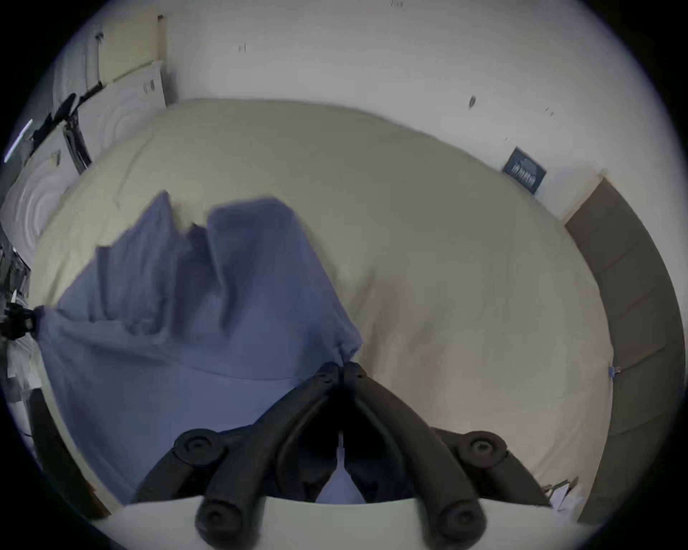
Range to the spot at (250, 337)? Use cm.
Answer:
17.2 cm from the camera.
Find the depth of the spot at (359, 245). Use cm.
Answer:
It's roughly 22.6 cm from the lens.
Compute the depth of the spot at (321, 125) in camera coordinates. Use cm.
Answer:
Estimated at 41.2 cm.
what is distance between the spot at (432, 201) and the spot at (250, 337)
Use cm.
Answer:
Roughly 32.0 cm in a straight line.
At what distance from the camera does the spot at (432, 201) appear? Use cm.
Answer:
Roughly 30.0 cm.
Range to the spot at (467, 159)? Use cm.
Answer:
Maybe 48.0 cm.
